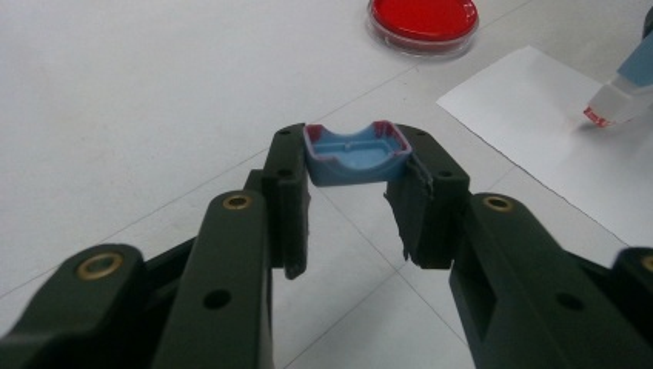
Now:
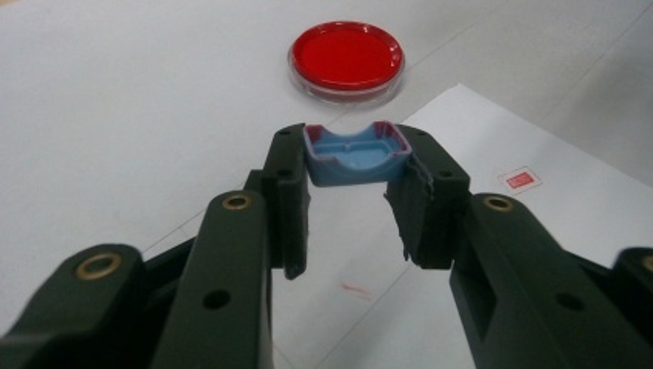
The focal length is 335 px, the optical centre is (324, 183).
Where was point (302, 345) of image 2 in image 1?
[389, 246]
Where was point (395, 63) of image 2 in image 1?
[470, 19]
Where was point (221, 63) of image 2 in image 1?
[300, 11]
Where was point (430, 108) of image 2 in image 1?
[497, 67]
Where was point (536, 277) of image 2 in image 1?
on the gripper
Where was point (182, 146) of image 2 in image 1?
[270, 78]
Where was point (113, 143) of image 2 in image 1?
[206, 71]
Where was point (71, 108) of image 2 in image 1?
[166, 39]
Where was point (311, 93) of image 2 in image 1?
[388, 40]
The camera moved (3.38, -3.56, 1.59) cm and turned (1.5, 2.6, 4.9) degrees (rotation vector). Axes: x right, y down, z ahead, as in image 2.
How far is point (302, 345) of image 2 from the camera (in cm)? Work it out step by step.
In image 1: (389, 246)
Lens distortion: small
Corrected for the turn = (389, 246) rotated by (-1.5, -2.6, -4.9) degrees = (379, 249)
Disparity in y = 249 − 345 = -96 px
Pixels from centre = 249 − 183 = 66 px
Depth = (focal length × move down − pixels from centre × move ahead) / disparity = (335 × (-3.56) − 66 × 1.59) / (-96) = (-1192.6 − 104.94) / (-96) = -1297.54 / (-96) = 13.5 cm
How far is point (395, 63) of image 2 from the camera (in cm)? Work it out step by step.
In image 1: (470, 19)
Lens distortion: small
Corrected for the turn = (470, 19) rotated by (-1.5, -2.6, -4.9) degrees = (437, 22)
Disparity in x = 437 − 395 = 42 px
Pixels from centre = 437 − 324 = 113 px
Depth = (focal length × move right − pixels from centre × move ahead) / disparity = (335 × 3.38 − 113 × 1.59) / 42 = (1132.3 − 179.67) / 42 = 952.63 / 42 = 22.7 cm
